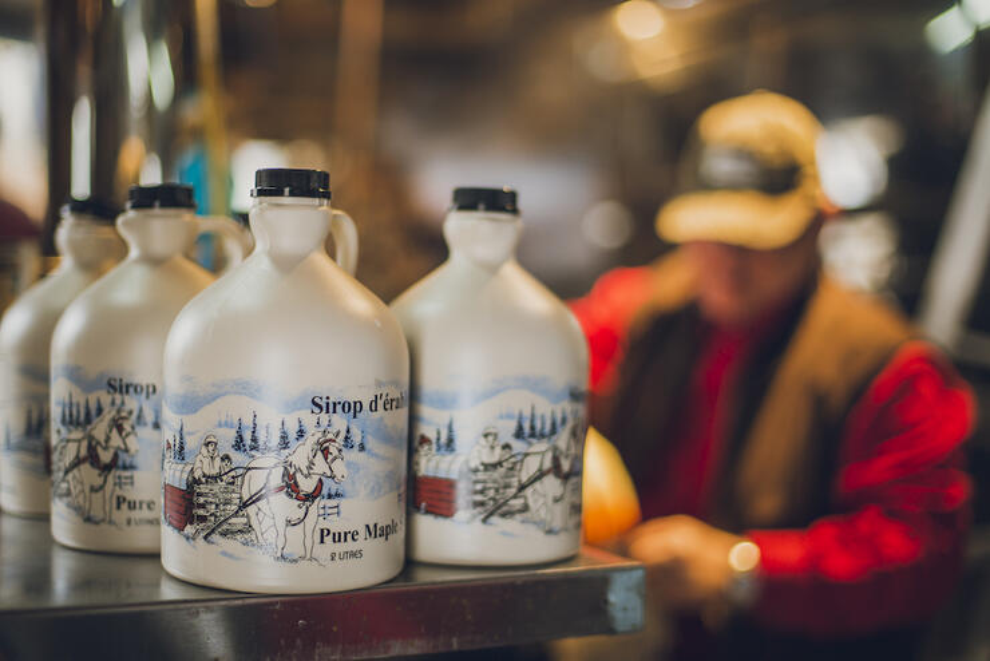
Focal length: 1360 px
1. The black screw cap at <292, 183> — how long is it (m)?
0.05
2. The maple syrup jug at <286, 414> — how long is it (m)?
0.26
3. Compute the depth of the maple syrup jug at <286, 414> in camera coordinates. Report lengths in m.
0.85
4. Which sits closer to the camera, the black screw cap at <292, 183> or the brown vest at <764, 399>, in this frame?
black screw cap
